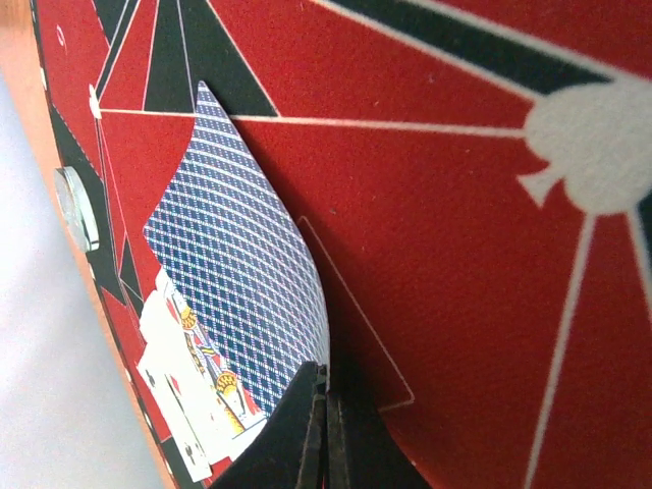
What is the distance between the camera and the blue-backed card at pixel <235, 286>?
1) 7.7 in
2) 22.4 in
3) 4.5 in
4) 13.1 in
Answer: 3) 4.5 in
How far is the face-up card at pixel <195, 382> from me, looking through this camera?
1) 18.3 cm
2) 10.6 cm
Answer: 1) 18.3 cm
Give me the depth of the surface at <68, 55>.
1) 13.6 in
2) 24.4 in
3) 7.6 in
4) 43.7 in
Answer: 3) 7.6 in
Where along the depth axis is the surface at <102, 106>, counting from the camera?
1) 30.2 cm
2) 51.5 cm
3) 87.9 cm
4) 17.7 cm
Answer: 4) 17.7 cm
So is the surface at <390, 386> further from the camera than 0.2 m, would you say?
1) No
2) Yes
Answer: 1) No
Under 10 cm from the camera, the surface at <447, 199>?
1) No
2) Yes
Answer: 2) Yes
